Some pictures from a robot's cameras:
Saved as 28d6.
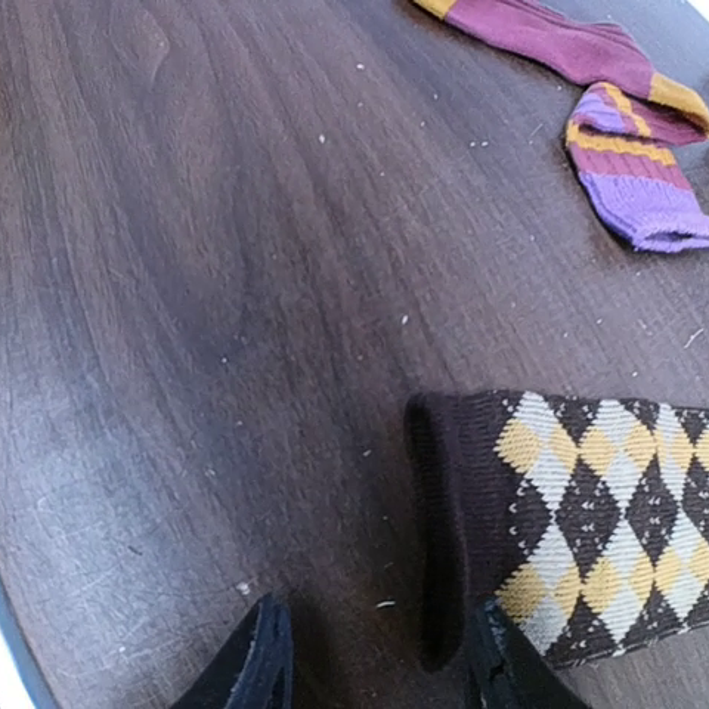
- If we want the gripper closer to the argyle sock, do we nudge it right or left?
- Right
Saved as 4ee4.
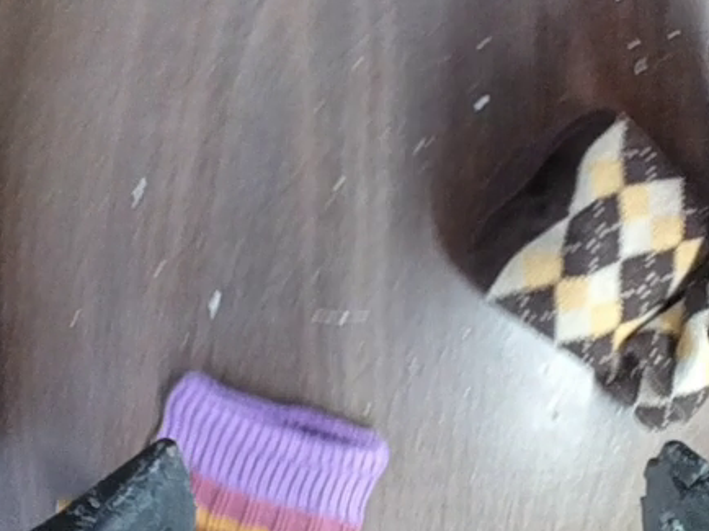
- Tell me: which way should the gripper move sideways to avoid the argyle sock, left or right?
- Left
